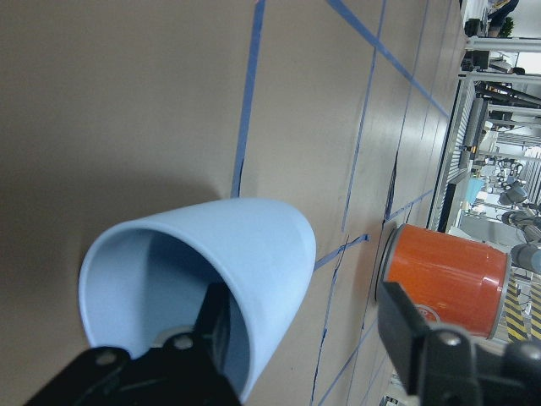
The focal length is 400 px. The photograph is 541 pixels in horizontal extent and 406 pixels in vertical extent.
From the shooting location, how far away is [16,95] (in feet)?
0.407

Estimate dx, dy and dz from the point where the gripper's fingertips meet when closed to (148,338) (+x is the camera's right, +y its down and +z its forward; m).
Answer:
(-0.073, 0.026, 0.028)

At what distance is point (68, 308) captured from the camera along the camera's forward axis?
15.8 centimetres

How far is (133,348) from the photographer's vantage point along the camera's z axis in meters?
0.180

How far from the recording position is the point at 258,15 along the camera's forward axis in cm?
22.8

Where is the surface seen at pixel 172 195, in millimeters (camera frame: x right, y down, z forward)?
(-52, -3, 198)

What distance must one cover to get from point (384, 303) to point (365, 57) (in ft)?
1.081

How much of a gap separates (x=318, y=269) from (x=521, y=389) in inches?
13.22

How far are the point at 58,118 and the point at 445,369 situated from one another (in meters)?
0.141

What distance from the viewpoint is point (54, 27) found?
0.130 meters

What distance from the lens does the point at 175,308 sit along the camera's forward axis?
0.200 meters

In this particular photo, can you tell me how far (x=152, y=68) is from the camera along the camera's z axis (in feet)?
0.556

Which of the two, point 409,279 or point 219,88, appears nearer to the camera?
point 219,88

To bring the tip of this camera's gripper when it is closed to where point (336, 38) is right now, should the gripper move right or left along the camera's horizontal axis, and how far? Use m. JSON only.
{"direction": "right", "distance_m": 0.038}

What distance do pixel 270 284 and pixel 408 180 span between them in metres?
0.725

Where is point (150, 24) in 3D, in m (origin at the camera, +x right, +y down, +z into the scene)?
(-0.052, -0.074, 0.163)

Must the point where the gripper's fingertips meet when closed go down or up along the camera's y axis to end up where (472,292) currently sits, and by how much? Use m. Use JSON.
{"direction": "down", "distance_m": 0.112}

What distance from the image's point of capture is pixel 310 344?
464 mm

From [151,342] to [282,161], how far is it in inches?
6.34

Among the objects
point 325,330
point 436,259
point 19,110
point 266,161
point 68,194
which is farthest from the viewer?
point 436,259

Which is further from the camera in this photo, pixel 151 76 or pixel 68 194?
pixel 151 76

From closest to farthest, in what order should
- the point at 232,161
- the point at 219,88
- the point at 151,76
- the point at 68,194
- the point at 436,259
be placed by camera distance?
the point at 68,194
the point at 151,76
the point at 219,88
the point at 232,161
the point at 436,259

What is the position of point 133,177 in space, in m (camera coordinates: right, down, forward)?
(-0.063, -0.011, 0.173)

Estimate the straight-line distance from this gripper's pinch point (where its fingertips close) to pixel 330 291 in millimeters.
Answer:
342

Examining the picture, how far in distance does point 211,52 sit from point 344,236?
333 millimetres

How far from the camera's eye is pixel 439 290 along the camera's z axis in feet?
2.234

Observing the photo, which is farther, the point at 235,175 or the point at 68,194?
the point at 235,175
